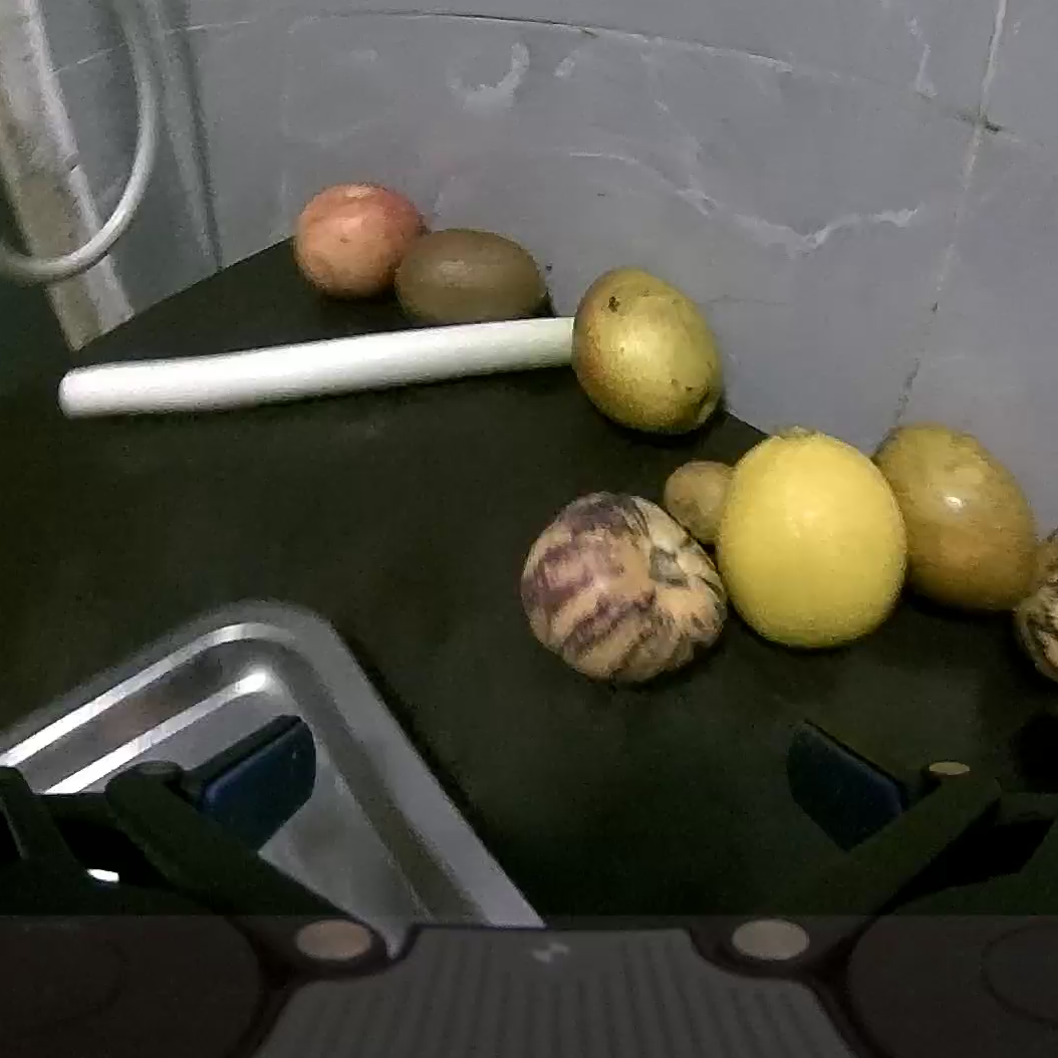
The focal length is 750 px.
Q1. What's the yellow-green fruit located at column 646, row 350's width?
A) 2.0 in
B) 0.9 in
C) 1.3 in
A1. A) 2.0 in

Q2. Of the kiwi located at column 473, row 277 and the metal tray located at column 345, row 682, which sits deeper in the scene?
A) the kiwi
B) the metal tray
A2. A) the kiwi

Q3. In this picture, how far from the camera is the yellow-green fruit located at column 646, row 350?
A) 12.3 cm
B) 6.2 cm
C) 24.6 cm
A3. C) 24.6 cm

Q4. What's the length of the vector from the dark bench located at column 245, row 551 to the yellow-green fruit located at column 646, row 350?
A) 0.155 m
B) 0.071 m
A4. A) 0.155 m

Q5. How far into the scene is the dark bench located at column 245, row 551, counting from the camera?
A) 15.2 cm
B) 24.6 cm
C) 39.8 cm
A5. B) 24.6 cm

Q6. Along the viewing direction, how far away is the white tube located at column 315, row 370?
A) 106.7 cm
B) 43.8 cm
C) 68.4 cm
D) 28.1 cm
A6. D) 28.1 cm

